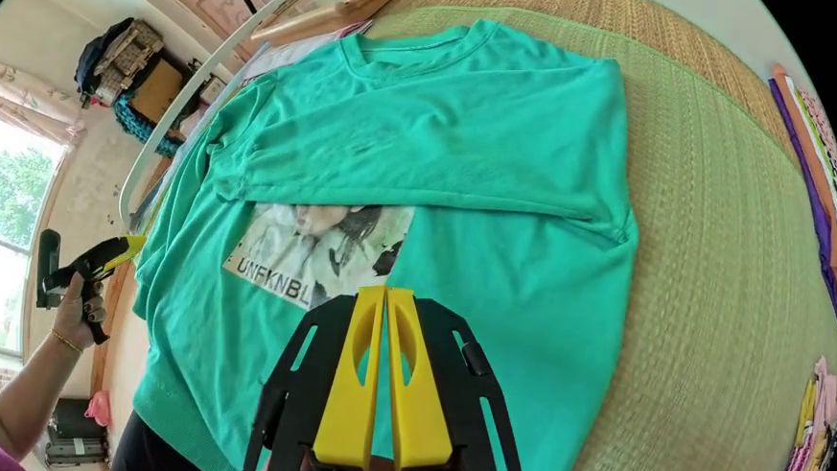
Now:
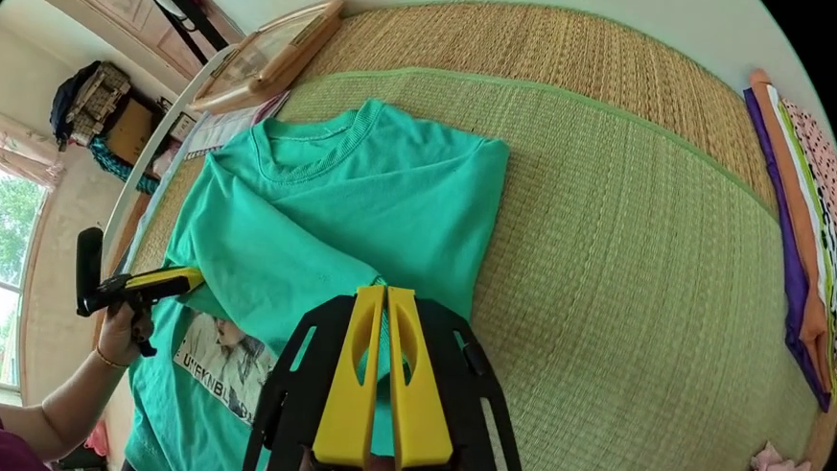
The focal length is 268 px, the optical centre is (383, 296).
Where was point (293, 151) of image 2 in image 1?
[393, 56]
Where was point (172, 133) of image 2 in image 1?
[201, 94]
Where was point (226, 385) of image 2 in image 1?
[308, 281]
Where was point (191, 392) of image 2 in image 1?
[243, 305]
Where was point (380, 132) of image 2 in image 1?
[497, 42]
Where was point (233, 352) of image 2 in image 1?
[322, 240]
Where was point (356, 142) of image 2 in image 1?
[472, 47]
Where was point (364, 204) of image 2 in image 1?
[496, 90]
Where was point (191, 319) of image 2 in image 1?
[254, 217]
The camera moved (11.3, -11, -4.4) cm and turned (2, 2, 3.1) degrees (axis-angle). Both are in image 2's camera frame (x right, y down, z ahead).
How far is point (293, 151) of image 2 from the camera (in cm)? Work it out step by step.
Same point in image 1: (393, 56)
Lens distortion: too large to triangulate
Depth by eye ≈ 33.3 cm
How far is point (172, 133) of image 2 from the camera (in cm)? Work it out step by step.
Same point in image 1: (201, 94)
Lens distortion: too large to triangulate
Depth by eye ≈ 119.7 cm
